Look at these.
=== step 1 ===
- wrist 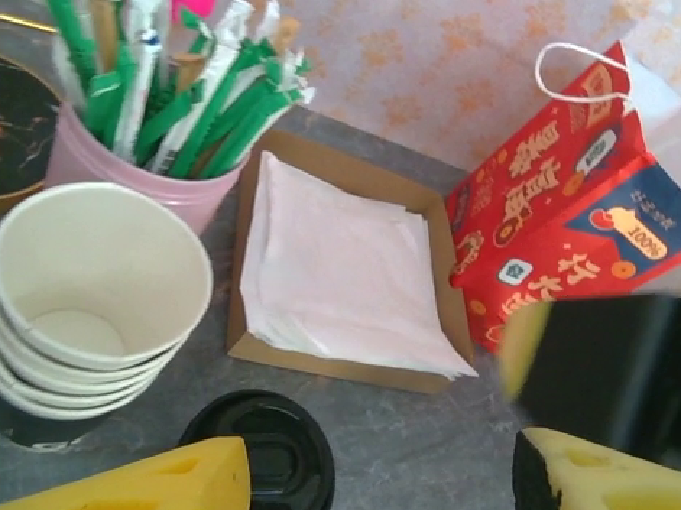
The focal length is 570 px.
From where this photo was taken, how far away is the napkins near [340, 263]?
525 millimetres
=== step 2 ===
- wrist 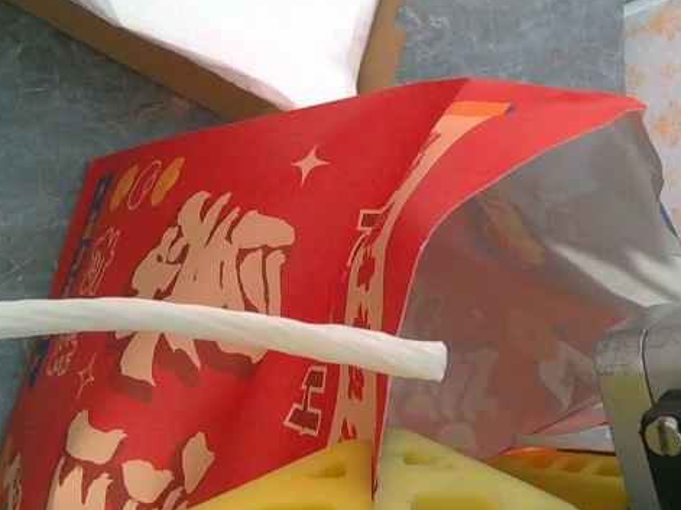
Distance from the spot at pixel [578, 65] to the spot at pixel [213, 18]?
477 millimetres
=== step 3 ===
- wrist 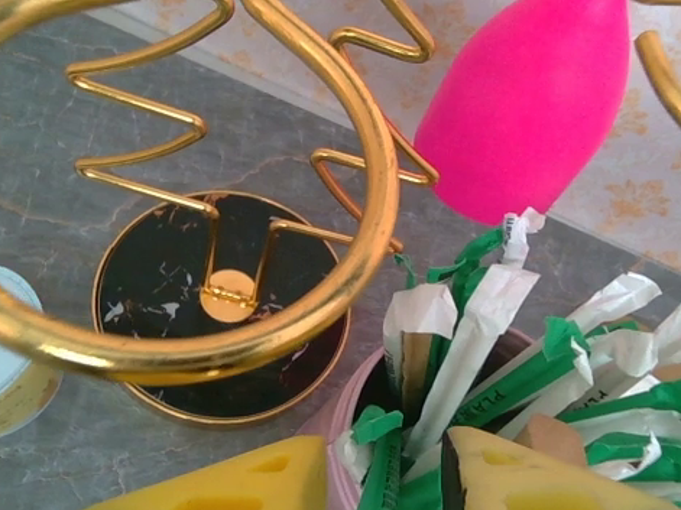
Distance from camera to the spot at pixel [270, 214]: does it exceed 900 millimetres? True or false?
False
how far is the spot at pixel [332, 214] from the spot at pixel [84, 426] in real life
213 millimetres
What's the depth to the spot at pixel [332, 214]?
428 millimetres
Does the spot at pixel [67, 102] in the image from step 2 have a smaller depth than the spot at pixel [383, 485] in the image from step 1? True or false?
True
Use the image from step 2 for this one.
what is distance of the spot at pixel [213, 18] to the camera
286 millimetres
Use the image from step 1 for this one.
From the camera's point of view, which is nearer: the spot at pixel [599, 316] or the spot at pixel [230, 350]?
The spot at pixel [599, 316]
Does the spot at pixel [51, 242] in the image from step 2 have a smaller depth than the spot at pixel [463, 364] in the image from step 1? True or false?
True
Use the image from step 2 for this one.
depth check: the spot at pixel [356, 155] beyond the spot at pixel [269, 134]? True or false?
False
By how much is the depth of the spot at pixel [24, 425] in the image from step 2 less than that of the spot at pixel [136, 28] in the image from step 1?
70 millimetres
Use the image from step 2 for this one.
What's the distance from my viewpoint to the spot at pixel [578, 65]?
617 millimetres
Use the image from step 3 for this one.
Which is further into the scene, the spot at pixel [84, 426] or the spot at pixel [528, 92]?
The spot at pixel [84, 426]
